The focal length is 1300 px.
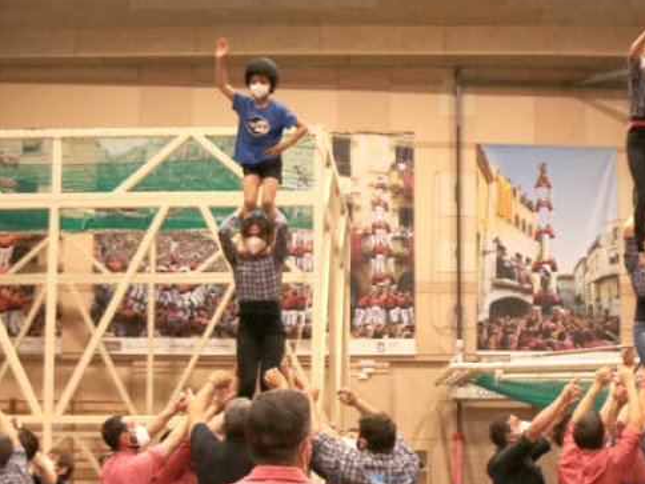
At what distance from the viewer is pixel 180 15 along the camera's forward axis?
67.0ft

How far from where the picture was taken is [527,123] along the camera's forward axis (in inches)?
811

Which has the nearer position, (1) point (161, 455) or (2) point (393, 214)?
(1) point (161, 455)

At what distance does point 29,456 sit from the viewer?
9292mm

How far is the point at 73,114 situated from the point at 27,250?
241cm

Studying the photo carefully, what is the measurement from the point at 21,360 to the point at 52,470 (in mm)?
11541

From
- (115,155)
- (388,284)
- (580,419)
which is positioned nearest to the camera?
(580,419)

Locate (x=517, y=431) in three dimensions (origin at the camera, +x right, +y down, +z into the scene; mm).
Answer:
(1373, 1334, 9026)

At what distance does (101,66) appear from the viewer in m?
21.1

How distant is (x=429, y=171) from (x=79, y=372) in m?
7.85

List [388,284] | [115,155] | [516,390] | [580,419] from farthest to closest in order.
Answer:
[388,284] → [516,390] → [115,155] → [580,419]

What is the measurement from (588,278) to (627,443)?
40.6ft

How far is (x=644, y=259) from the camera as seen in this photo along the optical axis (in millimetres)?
8724

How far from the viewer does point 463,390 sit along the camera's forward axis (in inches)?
761

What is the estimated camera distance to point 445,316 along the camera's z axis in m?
20.1

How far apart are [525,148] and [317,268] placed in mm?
8919

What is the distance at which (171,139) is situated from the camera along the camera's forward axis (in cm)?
1423

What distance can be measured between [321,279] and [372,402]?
7867mm

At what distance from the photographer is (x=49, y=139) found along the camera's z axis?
1448cm

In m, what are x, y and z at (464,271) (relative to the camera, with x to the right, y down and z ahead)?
(2.22, 0.46, 20.17)

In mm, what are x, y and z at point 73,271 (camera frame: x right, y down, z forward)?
(-3756, 451, 20245)

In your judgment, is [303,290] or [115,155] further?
[303,290]
